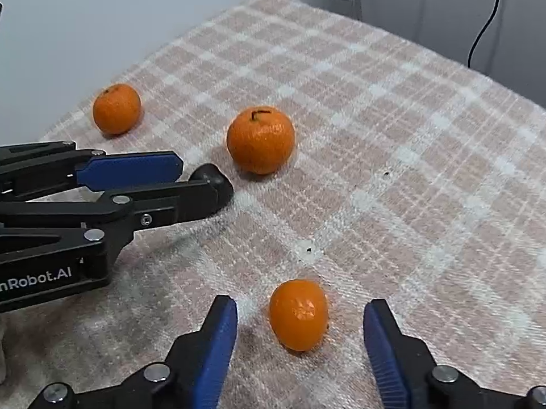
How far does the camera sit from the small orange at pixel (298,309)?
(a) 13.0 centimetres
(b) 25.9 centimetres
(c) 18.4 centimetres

a

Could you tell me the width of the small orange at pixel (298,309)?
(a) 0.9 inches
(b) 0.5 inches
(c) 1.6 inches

a

